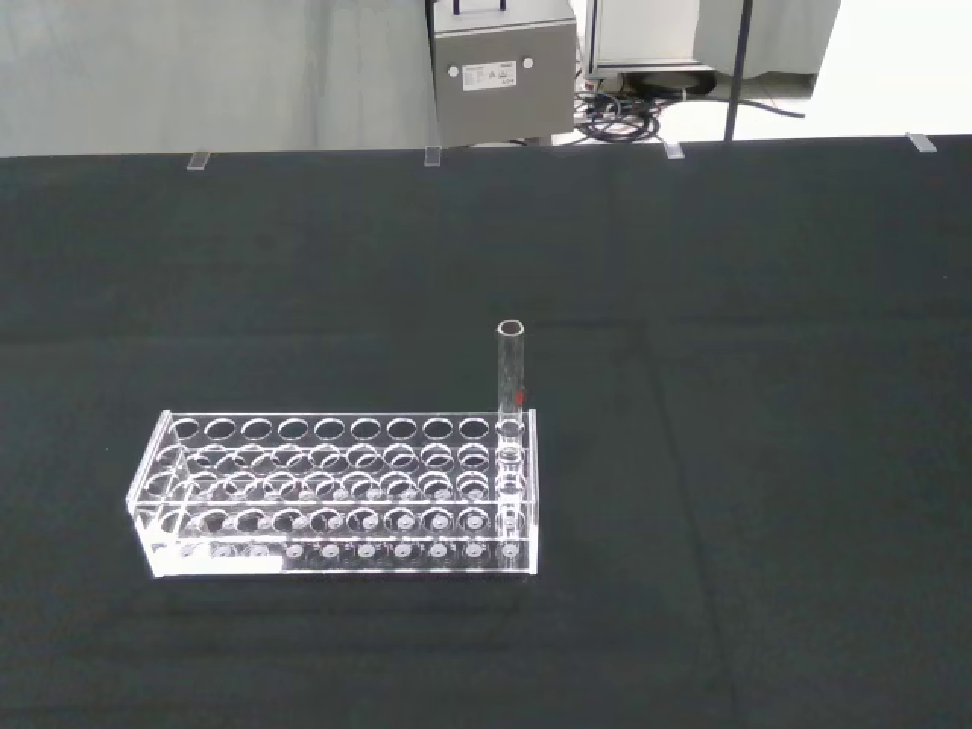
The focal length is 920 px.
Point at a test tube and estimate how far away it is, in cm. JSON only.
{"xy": [511, 388], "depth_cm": 57.7}
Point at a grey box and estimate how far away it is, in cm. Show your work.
Pixel: (504, 69)
Edge pixels: (435, 73), (573, 73)
Apparent size = 573 - 435 = 138 px
Actual size ≈ 27.0 cm
Distance from the camera = focal length × actual size / apparent size = 920 × 27.0 / 138 = 180.0 cm
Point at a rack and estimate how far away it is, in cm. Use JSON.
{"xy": [337, 495], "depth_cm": 64.3}
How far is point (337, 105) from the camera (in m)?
1.69
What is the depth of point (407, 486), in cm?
65.2
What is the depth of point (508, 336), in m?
0.55
